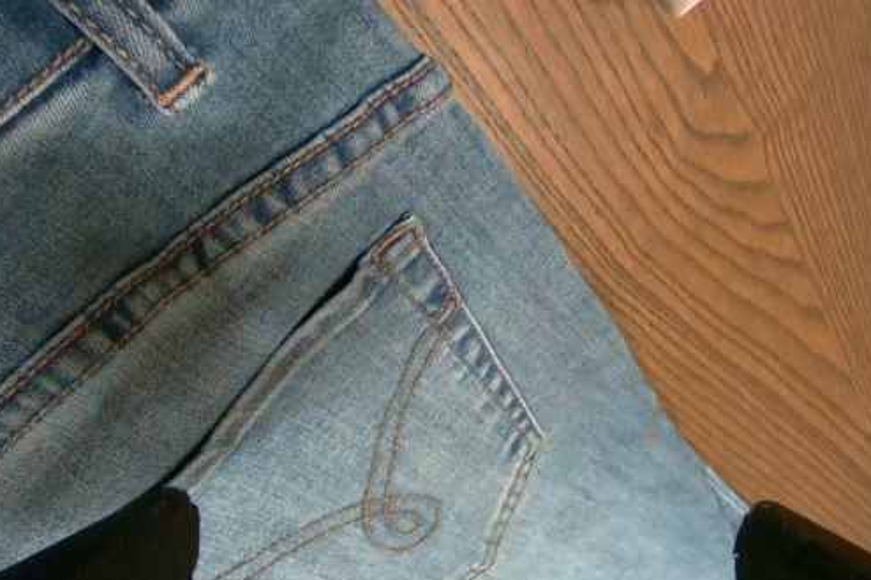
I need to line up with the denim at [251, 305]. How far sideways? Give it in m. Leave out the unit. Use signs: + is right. -0.059
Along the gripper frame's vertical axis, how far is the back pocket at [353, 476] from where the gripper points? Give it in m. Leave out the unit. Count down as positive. 0.062
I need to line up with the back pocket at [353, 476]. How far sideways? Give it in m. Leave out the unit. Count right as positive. -0.039
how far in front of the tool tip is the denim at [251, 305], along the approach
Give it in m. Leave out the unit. 0.072
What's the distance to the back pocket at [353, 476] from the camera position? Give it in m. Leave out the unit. 0.195
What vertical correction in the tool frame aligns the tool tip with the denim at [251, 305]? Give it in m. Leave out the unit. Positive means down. -0.007
